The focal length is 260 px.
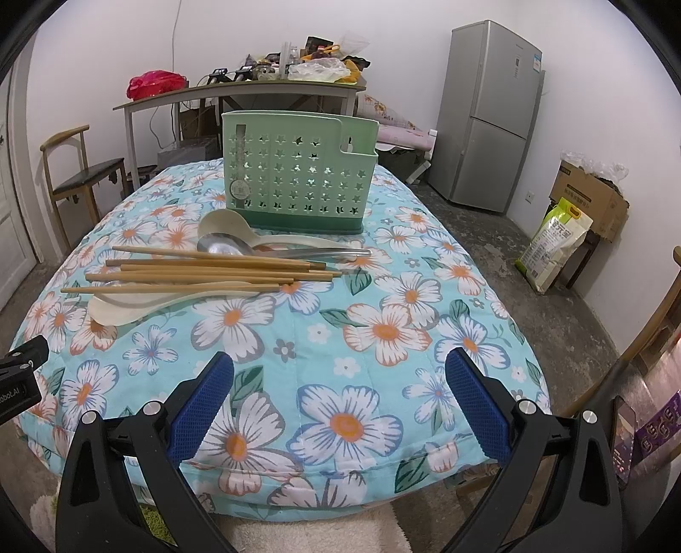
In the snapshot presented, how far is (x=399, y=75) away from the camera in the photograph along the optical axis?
1698 mm

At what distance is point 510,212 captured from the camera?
1.953 m

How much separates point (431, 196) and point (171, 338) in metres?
2.181

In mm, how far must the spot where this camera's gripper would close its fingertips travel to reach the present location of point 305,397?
50

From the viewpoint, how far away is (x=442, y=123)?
6.107 ft

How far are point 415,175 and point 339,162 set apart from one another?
2.098 m

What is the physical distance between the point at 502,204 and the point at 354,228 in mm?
2219

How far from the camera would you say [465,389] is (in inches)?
3.49

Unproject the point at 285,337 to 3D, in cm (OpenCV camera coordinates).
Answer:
(-3.8, 4.2, 19.1)

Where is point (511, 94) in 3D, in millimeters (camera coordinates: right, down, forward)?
(1320, -1416, 1267)

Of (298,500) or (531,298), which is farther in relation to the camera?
(531,298)

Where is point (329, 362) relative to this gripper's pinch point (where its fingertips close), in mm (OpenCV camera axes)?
(-6, 20, 49)

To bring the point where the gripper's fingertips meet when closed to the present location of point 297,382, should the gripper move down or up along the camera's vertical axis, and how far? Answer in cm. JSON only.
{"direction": "down", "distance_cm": 3.0}

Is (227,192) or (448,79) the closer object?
(227,192)

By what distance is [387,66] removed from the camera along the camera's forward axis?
1.646 metres

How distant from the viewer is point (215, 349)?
172mm

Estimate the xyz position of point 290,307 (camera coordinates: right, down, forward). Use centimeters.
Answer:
(-3.9, 2.1, 21.5)

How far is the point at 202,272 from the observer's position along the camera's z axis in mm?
226

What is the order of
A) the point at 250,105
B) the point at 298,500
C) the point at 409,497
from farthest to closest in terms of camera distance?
the point at 250,105, the point at 409,497, the point at 298,500

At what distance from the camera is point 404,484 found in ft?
0.387

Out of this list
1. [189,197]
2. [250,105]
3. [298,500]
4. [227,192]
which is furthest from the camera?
[250,105]

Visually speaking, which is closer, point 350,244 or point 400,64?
point 350,244

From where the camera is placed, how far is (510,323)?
22.9 centimetres

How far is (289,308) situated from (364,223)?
18.7cm

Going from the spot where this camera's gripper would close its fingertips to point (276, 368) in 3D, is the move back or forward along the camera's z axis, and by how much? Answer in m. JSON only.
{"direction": "forward", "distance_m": 0.040}

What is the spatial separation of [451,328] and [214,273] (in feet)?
0.733

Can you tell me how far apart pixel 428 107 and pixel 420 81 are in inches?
10.35
